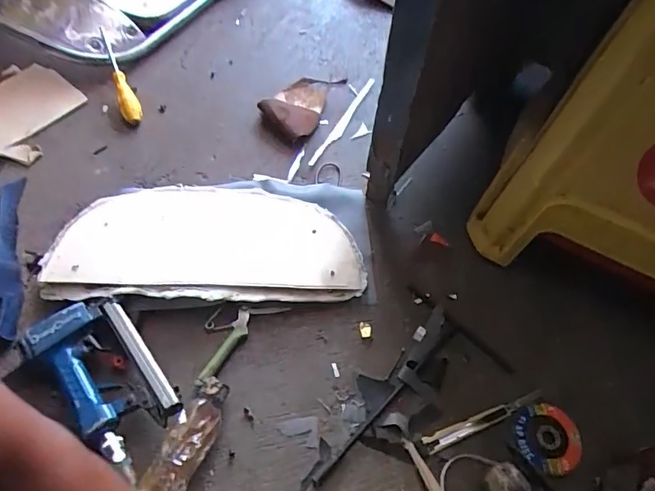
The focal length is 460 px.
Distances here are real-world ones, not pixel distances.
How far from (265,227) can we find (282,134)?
0.198 metres

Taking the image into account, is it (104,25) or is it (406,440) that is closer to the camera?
(406,440)

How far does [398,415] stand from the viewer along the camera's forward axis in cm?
58.1

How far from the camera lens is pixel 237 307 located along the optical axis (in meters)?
0.626

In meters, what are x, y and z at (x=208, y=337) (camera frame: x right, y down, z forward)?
(-0.161, 0.124, 0.623)

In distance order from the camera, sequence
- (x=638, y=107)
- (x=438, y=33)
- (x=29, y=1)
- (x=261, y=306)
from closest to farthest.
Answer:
(x=638, y=107) < (x=438, y=33) < (x=261, y=306) < (x=29, y=1)

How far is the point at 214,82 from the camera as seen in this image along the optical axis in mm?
842

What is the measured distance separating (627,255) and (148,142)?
0.728 metres

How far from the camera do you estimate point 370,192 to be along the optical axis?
0.730 metres

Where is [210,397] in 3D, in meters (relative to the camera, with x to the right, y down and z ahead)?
(-0.139, 0.181, 0.547)

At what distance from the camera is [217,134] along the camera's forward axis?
0.797 metres

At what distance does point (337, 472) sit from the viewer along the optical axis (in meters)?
0.550

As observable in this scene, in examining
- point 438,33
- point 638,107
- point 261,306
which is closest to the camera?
point 638,107

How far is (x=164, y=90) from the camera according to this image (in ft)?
2.654

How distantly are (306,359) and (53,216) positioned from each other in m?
0.440

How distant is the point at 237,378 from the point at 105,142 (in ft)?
1.502

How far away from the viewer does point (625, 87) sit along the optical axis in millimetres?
474

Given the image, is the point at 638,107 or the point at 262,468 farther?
the point at 262,468

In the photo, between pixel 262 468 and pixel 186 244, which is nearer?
pixel 262 468

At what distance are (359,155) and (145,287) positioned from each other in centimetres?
41.2

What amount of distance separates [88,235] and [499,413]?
1.980ft

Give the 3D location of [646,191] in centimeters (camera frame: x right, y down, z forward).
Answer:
(35.5, -6.0, 51.4)

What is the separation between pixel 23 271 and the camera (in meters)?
0.658
